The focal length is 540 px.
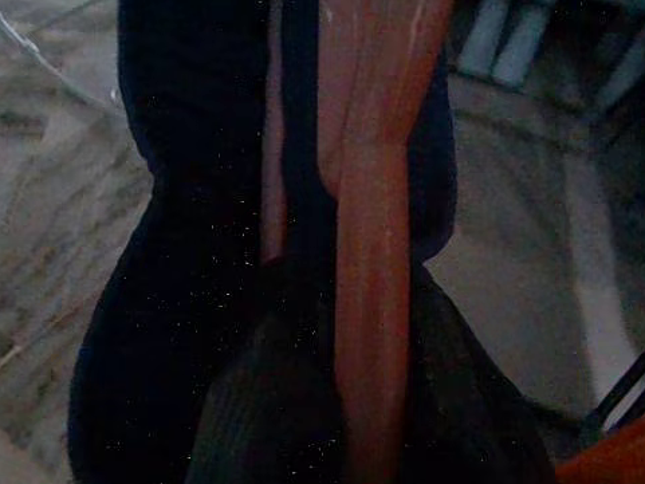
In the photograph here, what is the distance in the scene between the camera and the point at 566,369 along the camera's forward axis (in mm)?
889

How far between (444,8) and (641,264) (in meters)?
1.14

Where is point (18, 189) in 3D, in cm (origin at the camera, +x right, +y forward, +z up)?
(-54.3, 94.2, 9.3)

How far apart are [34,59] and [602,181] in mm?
1229

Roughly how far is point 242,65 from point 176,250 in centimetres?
4.7

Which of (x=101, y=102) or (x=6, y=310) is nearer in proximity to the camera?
(x=6, y=310)

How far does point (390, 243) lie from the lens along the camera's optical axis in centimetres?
6.4

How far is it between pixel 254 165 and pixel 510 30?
1272mm

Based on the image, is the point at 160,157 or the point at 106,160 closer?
the point at 160,157

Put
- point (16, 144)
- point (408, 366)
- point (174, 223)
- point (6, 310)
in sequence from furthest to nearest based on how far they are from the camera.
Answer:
point (16, 144), point (6, 310), point (174, 223), point (408, 366)

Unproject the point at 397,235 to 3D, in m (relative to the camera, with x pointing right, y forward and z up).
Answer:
(0.009, 0.064, 0.001)

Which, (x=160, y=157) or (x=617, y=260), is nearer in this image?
(x=160, y=157)

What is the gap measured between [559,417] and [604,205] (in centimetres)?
50.3

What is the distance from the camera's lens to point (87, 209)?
37.05 inches

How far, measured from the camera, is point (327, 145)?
0.07 meters

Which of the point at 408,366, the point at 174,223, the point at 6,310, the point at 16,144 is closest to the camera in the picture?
the point at 408,366

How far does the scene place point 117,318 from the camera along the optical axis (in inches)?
3.86

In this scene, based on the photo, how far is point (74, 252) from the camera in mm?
888

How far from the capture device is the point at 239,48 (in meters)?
0.13

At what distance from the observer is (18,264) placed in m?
0.86

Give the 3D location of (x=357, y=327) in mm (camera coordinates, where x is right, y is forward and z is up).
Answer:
(4, 62, -10)

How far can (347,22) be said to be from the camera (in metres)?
0.07

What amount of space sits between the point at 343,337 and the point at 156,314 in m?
0.05
